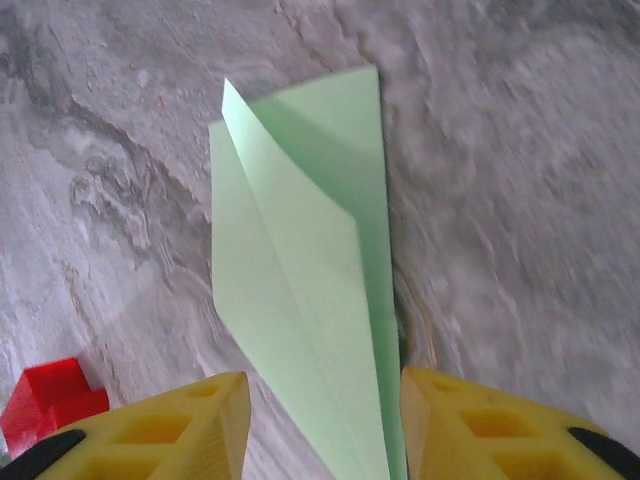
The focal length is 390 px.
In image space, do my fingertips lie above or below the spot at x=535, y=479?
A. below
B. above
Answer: B.
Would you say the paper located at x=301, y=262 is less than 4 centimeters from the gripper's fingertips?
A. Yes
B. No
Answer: B.
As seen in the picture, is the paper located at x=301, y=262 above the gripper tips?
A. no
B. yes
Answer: B.
